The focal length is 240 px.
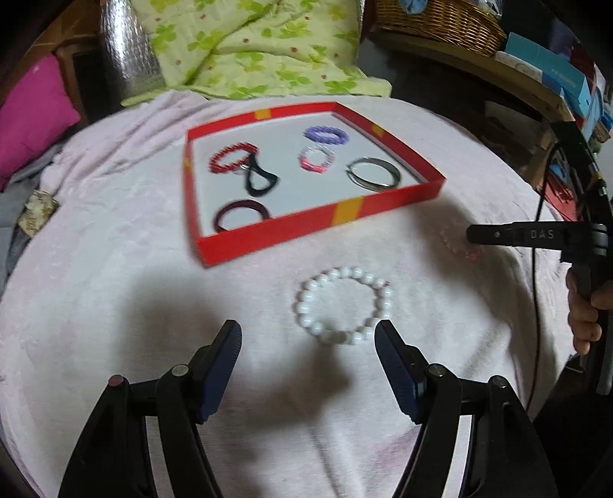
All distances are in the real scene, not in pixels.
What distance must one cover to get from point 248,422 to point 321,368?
0.197 feet

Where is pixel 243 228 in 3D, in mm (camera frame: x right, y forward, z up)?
(-46, 165, 25)

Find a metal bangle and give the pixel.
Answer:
(373, 174)

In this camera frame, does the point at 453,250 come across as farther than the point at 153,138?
No

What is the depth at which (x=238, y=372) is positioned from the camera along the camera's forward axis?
0.138 m

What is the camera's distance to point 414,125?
16.11 inches

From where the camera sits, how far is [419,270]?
18.5 centimetres

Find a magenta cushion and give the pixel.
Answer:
[27, 118]

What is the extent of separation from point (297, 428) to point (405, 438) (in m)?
0.072

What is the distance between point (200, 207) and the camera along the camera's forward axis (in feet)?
0.705

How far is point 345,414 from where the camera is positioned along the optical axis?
124mm

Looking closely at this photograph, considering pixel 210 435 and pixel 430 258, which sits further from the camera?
pixel 430 258

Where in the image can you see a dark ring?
(241, 214)

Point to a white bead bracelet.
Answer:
[342,304]

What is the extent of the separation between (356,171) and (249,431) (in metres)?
0.271

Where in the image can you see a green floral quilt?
[249, 50]

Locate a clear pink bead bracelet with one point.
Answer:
(459, 249)

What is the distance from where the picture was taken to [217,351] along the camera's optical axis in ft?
0.284

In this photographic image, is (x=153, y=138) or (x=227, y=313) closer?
(x=227, y=313)

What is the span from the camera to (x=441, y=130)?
42.4 centimetres

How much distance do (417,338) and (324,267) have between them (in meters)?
0.091

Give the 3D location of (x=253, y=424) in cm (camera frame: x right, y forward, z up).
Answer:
(-3.3, 11.9, -10.1)

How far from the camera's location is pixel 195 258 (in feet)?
0.627
